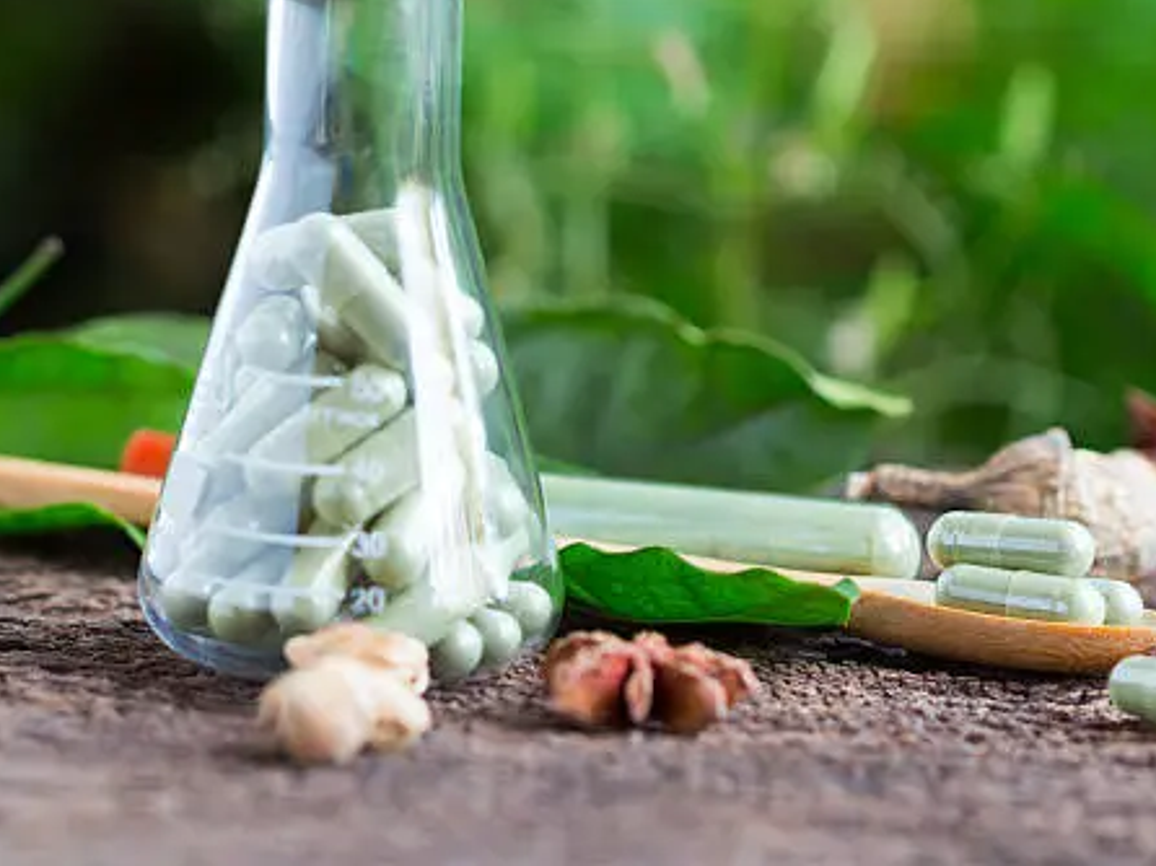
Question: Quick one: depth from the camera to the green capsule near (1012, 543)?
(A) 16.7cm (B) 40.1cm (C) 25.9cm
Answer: (B)

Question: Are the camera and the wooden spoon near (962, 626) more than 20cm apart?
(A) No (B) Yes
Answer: (B)

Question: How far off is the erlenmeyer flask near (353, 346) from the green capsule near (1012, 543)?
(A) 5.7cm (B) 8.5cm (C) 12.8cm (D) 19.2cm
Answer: (B)

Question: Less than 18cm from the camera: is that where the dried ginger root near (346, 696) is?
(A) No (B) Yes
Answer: (A)

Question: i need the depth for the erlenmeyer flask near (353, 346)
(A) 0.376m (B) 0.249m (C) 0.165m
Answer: (A)

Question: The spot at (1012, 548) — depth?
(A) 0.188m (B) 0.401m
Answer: (B)

